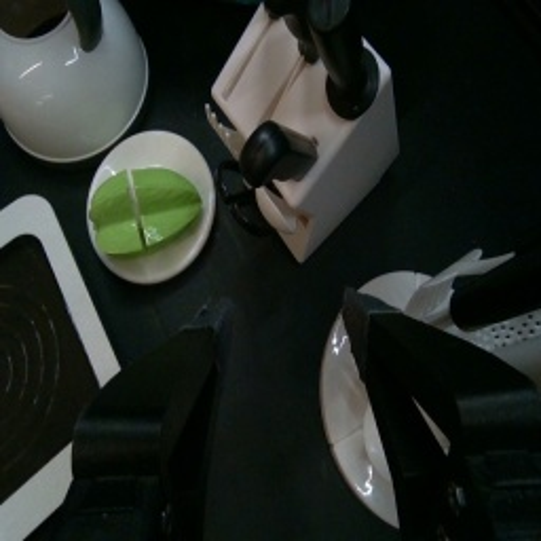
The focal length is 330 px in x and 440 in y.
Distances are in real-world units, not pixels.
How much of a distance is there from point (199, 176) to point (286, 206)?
0.10 meters

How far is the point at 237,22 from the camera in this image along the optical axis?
335 millimetres

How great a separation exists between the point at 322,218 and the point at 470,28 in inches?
9.39

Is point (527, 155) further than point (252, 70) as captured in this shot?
Yes

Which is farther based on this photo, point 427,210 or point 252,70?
point 427,210

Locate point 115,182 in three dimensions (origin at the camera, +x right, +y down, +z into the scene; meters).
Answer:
(-0.124, -0.051, 0.261)

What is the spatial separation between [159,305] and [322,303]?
134mm

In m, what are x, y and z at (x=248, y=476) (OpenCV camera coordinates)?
(-0.018, 0.116, 0.245)

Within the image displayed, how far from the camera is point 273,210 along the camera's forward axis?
21.8 centimetres

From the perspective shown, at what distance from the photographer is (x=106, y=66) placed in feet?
0.88

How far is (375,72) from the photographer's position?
0.577 ft

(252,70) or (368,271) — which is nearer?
(252,70)

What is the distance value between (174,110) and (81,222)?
0.11 m

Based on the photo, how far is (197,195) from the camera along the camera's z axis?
268 millimetres

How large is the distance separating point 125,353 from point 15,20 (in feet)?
0.68

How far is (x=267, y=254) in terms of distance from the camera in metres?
0.28

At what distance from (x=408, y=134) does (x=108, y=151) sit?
0.897ft

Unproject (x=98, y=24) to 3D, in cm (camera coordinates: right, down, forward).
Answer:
(-13.2, -13.9, 25.0)

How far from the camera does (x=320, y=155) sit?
19.2 centimetres

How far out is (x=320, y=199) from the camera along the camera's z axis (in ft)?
0.72

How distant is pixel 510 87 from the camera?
1.024 feet
